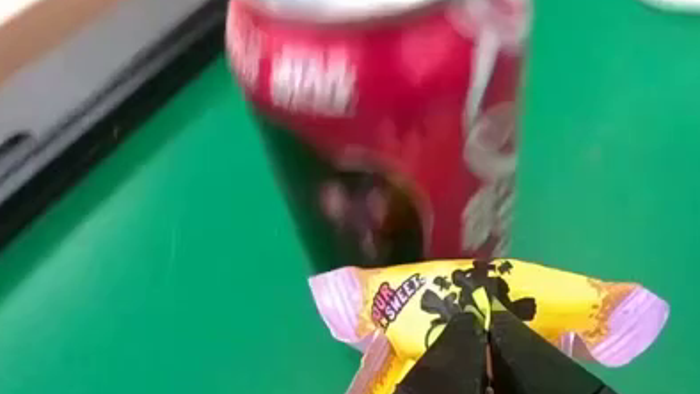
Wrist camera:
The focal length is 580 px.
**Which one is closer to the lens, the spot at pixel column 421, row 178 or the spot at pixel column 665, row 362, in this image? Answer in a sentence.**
For the spot at pixel column 421, row 178 versus the spot at pixel column 665, row 362, closer to the camera is the spot at pixel column 421, row 178.

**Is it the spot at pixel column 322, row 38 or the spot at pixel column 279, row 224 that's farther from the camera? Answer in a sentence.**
Between the spot at pixel column 279, row 224 and the spot at pixel column 322, row 38, the one that lies farther from the camera is the spot at pixel column 279, row 224.

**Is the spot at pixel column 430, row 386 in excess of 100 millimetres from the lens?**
no

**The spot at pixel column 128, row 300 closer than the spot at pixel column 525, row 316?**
no

